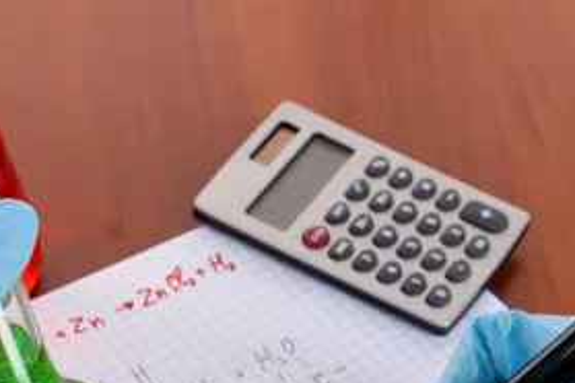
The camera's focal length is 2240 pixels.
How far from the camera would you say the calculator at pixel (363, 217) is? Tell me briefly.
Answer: Somewhere near 0.730 m.
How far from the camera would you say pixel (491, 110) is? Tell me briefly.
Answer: Somewhere near 0.771 m.
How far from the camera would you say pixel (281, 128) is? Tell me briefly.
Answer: Somewhere near 0.753 m.
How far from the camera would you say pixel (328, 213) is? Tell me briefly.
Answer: Somewhere near 0.733 m.
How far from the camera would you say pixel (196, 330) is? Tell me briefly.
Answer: Somewhere near 0.716 m.
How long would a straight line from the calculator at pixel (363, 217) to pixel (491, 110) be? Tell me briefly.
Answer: It comes to 0.074 m.
